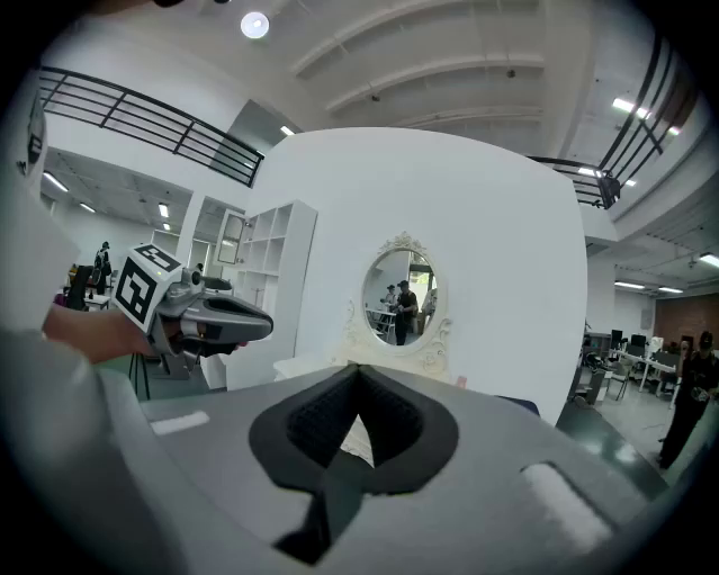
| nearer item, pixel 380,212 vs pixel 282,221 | pixel 380,212 |
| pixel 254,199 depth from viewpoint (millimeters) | 2280 |
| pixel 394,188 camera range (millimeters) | 1012 |
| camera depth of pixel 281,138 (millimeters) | 2458 |
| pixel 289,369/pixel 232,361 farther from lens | pixel 232,361 |
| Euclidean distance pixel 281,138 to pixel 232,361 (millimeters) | 3712 |
